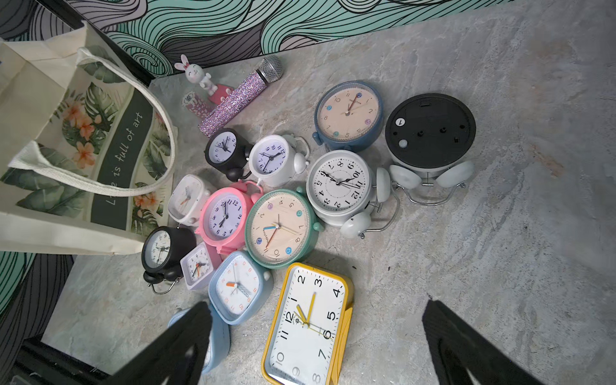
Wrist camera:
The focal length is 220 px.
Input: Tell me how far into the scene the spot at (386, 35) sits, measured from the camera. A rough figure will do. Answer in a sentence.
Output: The distance from the camera to the spot at (386, 35) is 473 millimetres.
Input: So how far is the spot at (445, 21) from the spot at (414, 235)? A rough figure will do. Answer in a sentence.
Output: Measured point to point, the spot at (445, 21) and the spot at (414, 235) are 418 millimetres apart.
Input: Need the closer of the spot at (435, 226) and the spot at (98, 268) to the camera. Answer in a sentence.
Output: Of the spot at (98, 268) and the spot at (435, 226), the one nearer the lens is the spot at (435, 226).
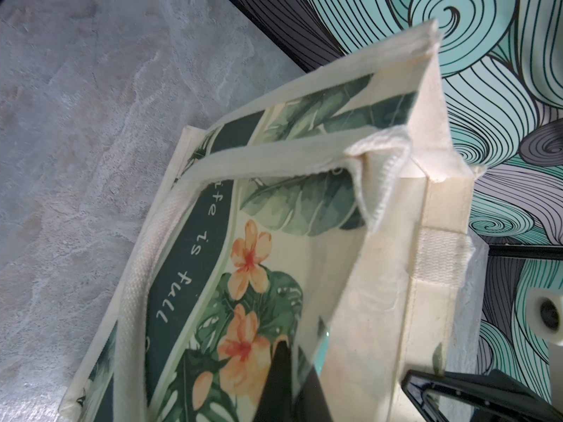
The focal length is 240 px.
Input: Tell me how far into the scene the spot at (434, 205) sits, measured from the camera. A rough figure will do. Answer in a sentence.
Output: The distance from the camera to the spot at (434, 205) is 189 millimetres.
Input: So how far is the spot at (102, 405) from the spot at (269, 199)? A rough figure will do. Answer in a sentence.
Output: Measured point to point, the spot at (102, 405) and the spot at (269, 199) are 212 millimetres apart.
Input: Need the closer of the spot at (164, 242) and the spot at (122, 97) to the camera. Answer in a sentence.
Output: Of the spot at (122, 97) and the spot at (164, 242), the one nearer the lens is the spot at (164, 242).
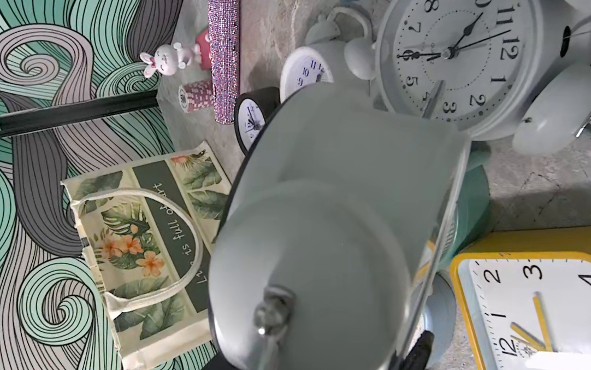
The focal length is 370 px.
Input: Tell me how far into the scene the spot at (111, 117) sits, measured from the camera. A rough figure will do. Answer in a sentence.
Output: The distance from the camera to the spot at (111, 117) is 850 millimetres.
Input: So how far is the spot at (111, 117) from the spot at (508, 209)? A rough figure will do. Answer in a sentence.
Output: Measured point to point, the spot at (111, 117) and the spot at (508, 209) are 835 millimetres apart.
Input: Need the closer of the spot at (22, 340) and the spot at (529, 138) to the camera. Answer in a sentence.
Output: Of the spot at (529, 138) and the spot at (22, 340), the one nearer the lens is the spot at (529, 138).
